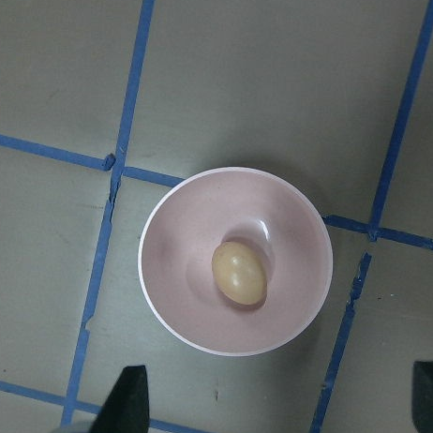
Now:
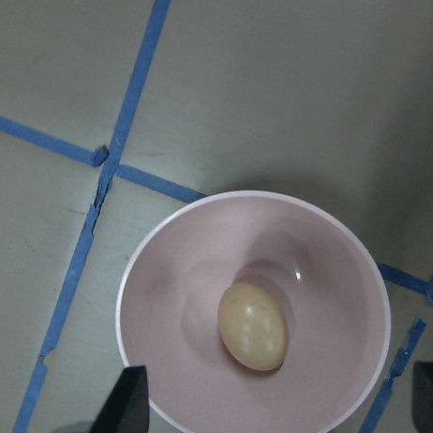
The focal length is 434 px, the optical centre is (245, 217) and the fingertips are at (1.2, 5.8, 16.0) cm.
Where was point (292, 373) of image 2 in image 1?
[270, 313]
